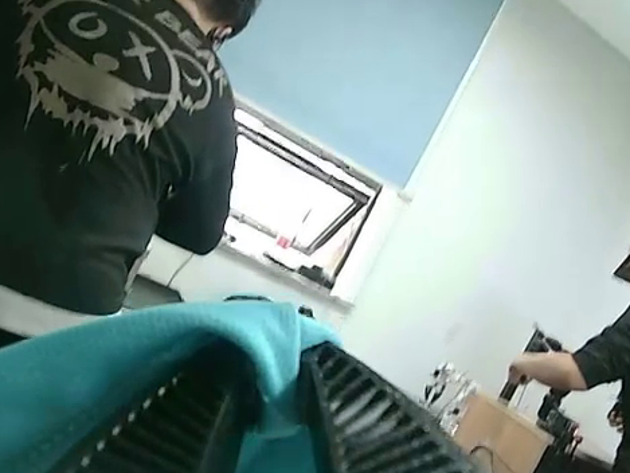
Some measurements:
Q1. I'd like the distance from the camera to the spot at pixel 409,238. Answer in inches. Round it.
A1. 95 inches

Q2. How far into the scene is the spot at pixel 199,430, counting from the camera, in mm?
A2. 99 millimeters

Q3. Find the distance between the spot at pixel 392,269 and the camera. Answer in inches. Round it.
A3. 95 inches

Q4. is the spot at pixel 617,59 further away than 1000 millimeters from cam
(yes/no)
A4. yes

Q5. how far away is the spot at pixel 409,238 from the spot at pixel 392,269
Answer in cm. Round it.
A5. 14 centimeters

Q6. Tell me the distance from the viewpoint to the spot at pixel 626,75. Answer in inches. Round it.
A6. 103 inches

